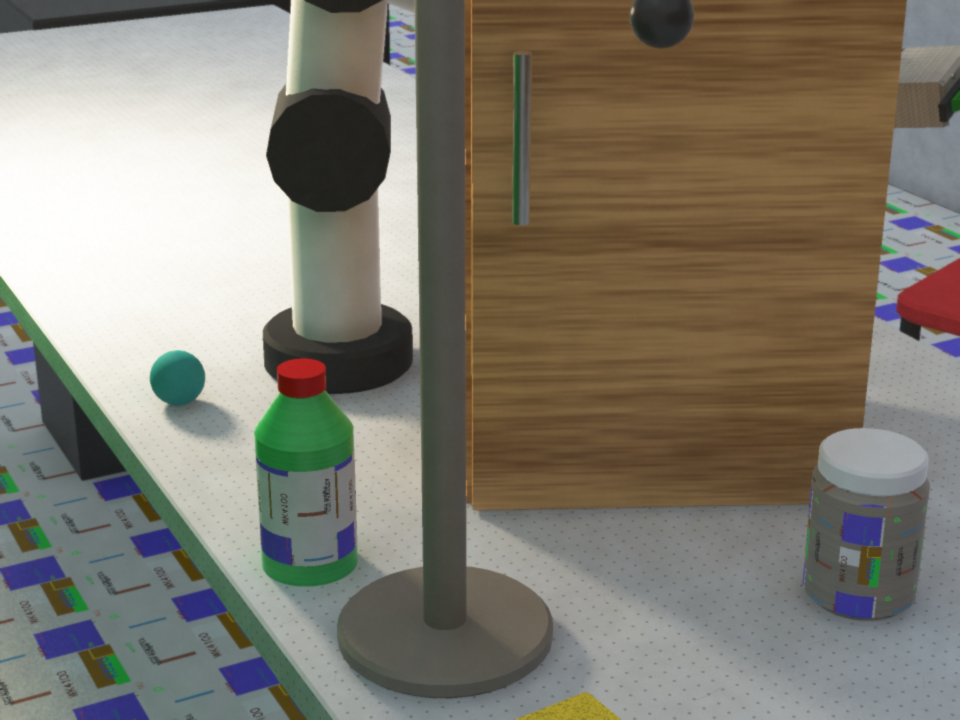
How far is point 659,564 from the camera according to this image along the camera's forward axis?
3.627 ft

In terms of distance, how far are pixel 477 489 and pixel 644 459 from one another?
115 millimetres

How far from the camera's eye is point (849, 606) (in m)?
1.037

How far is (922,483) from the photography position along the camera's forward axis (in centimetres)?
101.8

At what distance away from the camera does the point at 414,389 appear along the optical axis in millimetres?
1350

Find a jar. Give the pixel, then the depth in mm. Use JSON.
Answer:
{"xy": [866, 524], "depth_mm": 1012}

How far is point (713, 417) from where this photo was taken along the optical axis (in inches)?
45.05

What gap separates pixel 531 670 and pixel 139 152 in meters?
1.109

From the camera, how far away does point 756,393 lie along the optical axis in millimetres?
1138

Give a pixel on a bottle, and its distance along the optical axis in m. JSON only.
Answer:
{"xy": [306, 481], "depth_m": 1.050}

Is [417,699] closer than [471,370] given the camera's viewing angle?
Yes

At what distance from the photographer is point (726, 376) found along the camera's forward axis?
1.132 meters

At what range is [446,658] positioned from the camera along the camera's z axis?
983 millimetres

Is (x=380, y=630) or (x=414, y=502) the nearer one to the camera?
(x=380, y=630)

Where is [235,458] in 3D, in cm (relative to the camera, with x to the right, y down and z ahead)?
(-17.8, 7.2, 124.2)

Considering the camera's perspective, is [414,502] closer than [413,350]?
Yes

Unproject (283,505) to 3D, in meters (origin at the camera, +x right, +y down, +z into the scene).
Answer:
(-0.122, 0.090, 1.059)

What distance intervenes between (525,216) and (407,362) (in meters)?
0.351

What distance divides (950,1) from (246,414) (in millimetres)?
2988
